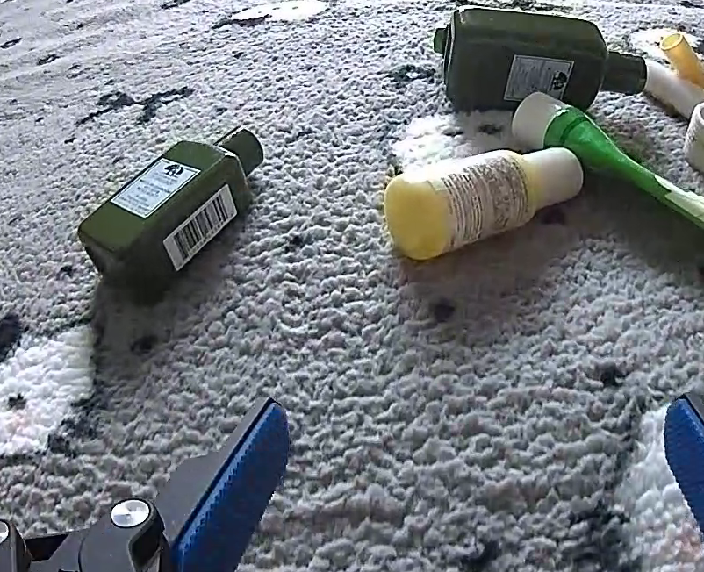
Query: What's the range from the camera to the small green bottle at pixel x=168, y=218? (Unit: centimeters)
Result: About 18.4 cm
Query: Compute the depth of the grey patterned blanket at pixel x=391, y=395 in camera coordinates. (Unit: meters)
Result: About 0.155 m
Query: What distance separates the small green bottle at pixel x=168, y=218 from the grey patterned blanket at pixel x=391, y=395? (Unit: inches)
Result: About 3.9 in
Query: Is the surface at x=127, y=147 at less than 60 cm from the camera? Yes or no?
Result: Yes
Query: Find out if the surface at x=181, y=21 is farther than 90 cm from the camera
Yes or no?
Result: No
